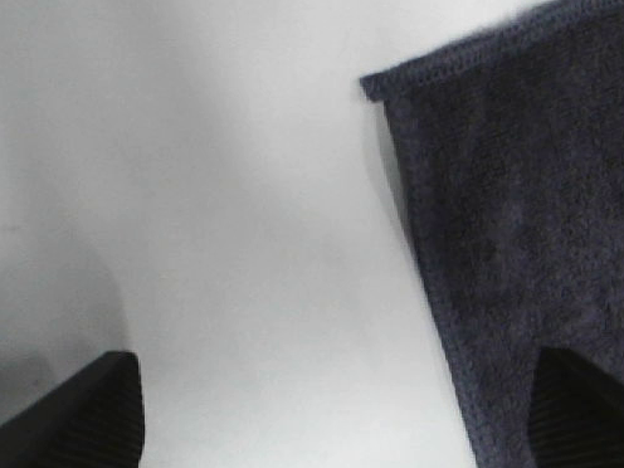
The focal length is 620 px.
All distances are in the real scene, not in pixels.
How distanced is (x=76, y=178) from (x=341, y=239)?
59mm

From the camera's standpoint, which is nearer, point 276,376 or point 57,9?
point 57,9

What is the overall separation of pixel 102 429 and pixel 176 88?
6.8cm

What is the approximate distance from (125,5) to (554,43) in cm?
10.3

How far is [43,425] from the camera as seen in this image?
0.294ft

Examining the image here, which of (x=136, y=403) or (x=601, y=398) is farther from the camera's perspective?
(x=136, y=403)

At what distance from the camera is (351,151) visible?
0.476ft

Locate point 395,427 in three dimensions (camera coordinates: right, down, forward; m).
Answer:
(0.022, 0.050, 0.162)

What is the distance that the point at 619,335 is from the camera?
0.180 meters

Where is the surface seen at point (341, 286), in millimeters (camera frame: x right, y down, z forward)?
(7, 13, 150)

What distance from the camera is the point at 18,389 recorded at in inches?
5.14

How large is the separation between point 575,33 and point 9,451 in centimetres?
15.3

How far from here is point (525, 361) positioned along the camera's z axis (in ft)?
0.559

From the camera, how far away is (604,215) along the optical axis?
6.73 inches

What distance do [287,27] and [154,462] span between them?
10.1 cm

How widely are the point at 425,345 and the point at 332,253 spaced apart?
3.7cm

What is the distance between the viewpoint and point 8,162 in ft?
0.405

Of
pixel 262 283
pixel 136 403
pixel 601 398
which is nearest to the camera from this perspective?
pixel 601 398

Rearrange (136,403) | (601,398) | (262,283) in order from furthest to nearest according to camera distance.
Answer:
(262,283)
(136,403)
(601,398)

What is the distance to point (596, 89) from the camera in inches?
6.42

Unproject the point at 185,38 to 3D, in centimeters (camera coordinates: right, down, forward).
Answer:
(-2.6, -4.0, 13.0)

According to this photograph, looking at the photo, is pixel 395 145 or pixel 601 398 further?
pixel 395 145

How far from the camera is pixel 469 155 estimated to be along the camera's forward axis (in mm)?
154
